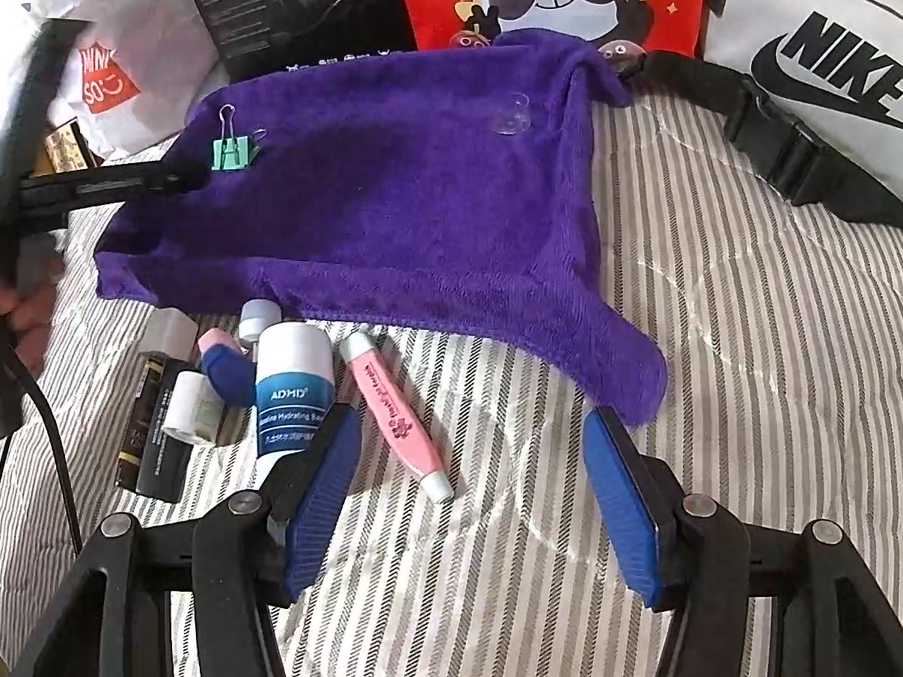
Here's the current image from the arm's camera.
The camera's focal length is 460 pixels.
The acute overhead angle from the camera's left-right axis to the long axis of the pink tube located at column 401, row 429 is 59 deg.
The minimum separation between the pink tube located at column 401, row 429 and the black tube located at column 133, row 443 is 11.3 cm.
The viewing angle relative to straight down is 31 deg.
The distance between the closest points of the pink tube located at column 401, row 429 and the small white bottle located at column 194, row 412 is 6.9 cm.
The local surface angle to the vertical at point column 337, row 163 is 89 deg.
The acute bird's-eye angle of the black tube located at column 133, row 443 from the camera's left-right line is 87 deg.
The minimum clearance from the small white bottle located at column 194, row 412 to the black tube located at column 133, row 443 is 2.3 cm.
